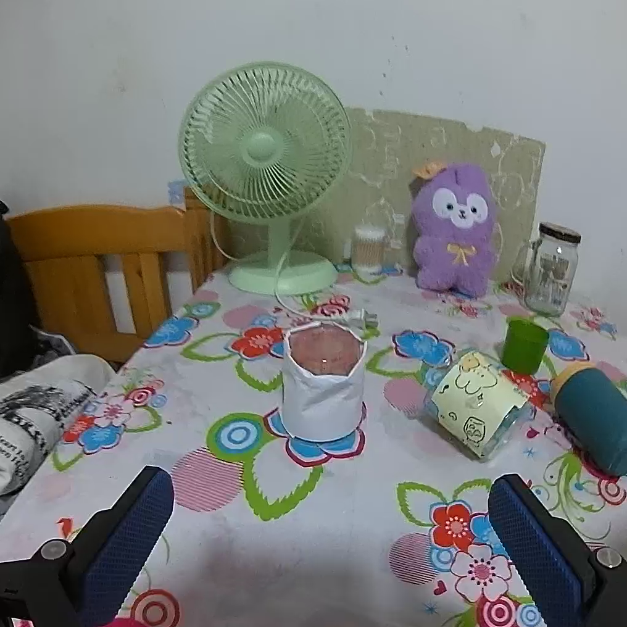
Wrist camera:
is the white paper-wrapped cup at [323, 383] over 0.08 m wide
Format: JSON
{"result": false}
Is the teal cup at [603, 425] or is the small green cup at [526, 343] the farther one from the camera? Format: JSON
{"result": "small green cup"}
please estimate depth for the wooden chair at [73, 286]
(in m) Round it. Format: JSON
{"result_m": 0.71}
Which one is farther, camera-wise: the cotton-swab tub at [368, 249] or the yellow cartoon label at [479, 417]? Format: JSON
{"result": "cotton-swab tub"}
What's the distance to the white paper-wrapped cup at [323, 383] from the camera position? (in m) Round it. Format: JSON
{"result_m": 0.27}
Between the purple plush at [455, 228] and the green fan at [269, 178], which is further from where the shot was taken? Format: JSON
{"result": "purple plush"}
